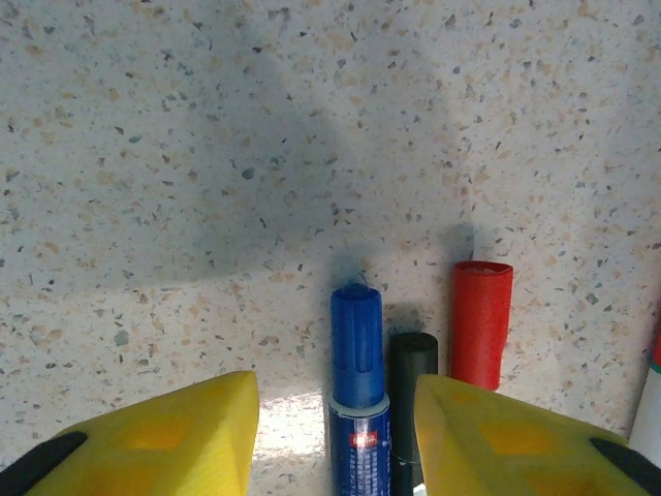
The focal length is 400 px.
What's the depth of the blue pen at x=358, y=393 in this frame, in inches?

approx. 4.6 in

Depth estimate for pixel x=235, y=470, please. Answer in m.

approx. 0.076 m

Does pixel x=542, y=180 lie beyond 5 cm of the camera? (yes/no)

yes

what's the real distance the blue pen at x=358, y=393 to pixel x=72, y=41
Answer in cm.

approx. 12.2 cm

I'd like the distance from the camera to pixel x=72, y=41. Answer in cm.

approx. 10.3 cm

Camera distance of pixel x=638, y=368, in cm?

approx. 14.5 cm

